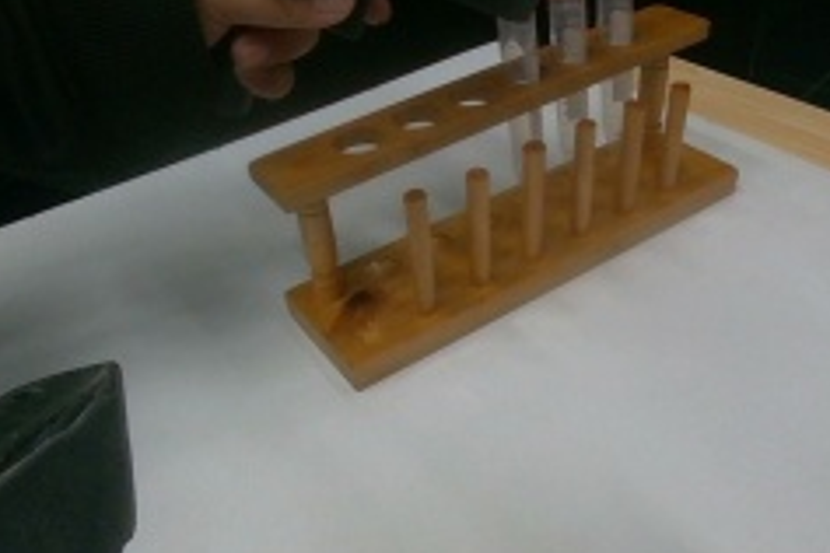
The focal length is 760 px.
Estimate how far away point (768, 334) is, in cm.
33.2
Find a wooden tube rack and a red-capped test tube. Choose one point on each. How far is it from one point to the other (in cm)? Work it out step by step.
Wooden tube rack: pixel (383, 306), depth ≈ 34.7 cm
Red-capped test tube: pixel (565, 5), depth ≈ 33.6 cm
Difference in the image plane ≈ 15.6 cm
Depth difference = 34.7 - 33.6 = 1.1 cm
Total distance = √(difference in the image plane² + depth difference²) = √(15.6² + 1.1²) = 15.6 cm
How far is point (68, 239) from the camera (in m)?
0.446
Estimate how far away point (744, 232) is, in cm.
38.6
